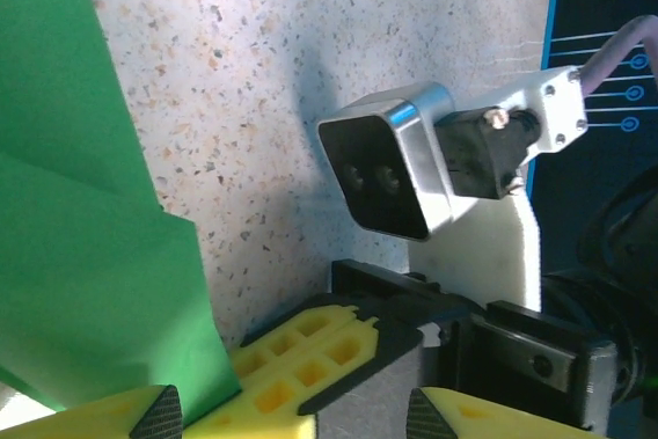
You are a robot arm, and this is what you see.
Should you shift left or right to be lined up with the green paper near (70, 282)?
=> left
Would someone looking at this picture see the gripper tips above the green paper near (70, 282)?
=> no
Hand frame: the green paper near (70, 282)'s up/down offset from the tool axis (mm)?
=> up: 26
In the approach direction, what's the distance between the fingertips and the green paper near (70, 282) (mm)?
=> 7
